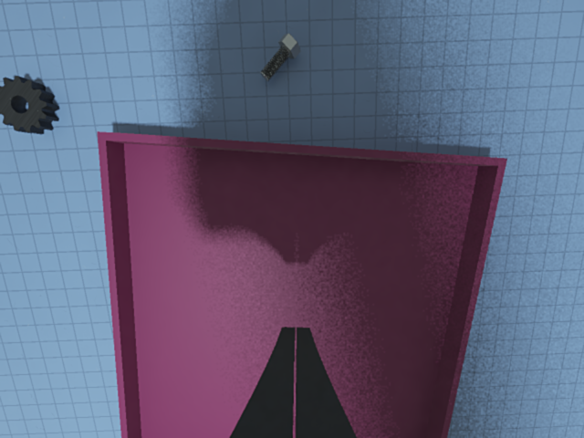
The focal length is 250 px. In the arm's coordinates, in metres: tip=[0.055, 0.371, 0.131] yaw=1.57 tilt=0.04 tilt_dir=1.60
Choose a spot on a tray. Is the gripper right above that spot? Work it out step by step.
Tray: pixel (290, 263)
Where the gripper would land: (293, 282)
Gap right in the picture ~ -0.002 m
Gap up in the picture ~ 0.016 m
Picture right, in the arm's axes = (cos(yaw), sin(yaw)) = (cos(1.57), sin(1.57)) = (0.001, 1.000)
Picture up, in the arm's axes = (-sin(yaw), cos(yaw)) = (-1.000, 0.001)
Move = gap right * picture right + gap up * picture up = -0.002 * (0.001, 1.000) + 0.016 * (-1.000, 0.001) = (-0.016, -0.002) m
New position = tip + move = (0.055, 0.371) + (-0.016, -0.002) = (0.039, 0.369) m
Distance to move = sqrt((-0.016)**2 + (-0.002)**2) = 0.016 m
Lined up (within 0.02 m)? 0.016 < 0.02, so yes
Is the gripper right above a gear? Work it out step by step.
Gear: pixel (17, 104)
Where the gripper would land: (293, 282)
Gap right in the picture ~ -0.186 m
Gap up in the picture ~ 0.126 m
Picture right, in the arm's axes = (cos(yaw), sin(yaw)) = (cos(1.57), sin(1.57)) = (0.001, 1.000)
Picture up, in the arm's axes = (-sin(yaw), cos(yaw)) = (-1.000, 0.001)
Move = gap right * picture right + gap up * picture up = -0.186 * (0.001, 1.000) + 0.126 * (-1.000, 0.001) = (-0.126, -0.186) m
New position = tip + move = (0.055, 0.371) + (-0.126, -0.186) = (-0.071, 0.185) m
Distance to move = sqrt((-0.126)**2 + (-0.186)**2) = 0.225 m
Lined up (within 0.02 m)? 0.225 >= 0.02, so no
